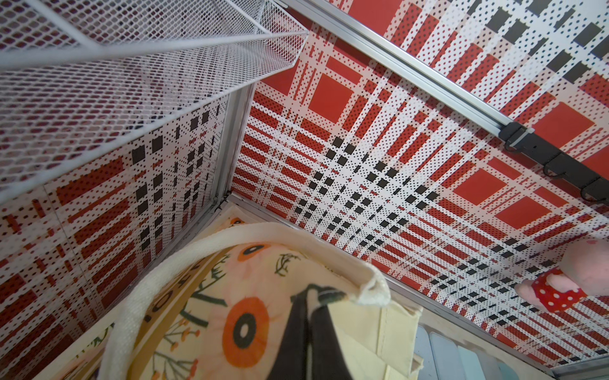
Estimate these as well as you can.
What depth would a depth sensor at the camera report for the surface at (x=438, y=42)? 339 mm
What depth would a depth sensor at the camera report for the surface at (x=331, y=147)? 487 mm
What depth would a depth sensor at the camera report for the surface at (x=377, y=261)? 674 mm
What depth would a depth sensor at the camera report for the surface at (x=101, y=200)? 252 mm
